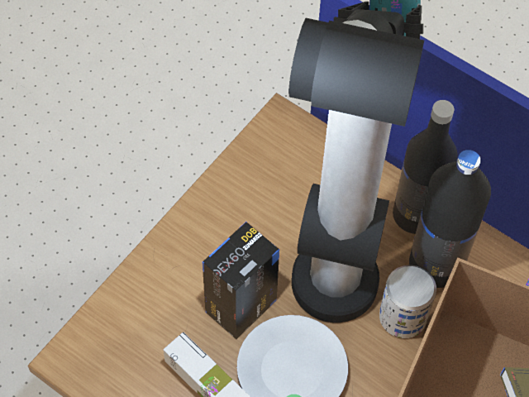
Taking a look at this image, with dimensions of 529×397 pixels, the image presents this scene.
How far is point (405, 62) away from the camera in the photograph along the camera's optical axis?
132.2 centimetres

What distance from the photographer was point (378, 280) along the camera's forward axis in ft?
5.96

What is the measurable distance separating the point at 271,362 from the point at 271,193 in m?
0.30

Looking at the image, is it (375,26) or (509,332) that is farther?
(509,332)

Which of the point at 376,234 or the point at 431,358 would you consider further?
the point at 431,358

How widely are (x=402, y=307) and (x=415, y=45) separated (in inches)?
19.79

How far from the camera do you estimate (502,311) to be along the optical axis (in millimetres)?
1747

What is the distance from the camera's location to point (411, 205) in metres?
1.83

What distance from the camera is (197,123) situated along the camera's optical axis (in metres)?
2.85

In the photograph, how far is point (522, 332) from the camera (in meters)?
1.77

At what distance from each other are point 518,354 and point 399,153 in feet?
1.74

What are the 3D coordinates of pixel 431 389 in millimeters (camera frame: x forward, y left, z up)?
(1760, -249, -286)

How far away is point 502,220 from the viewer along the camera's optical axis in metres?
2.13

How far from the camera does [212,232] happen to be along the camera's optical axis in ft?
6.21

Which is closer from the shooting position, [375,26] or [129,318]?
[375,26]

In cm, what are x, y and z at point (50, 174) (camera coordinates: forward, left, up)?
(277.0, 50.3, 5.5)

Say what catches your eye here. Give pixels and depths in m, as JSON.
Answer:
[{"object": "can", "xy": [407, 301], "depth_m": 1.715}, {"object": "bottle", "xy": [450, 217], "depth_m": 1.657}]

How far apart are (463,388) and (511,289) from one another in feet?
0.59
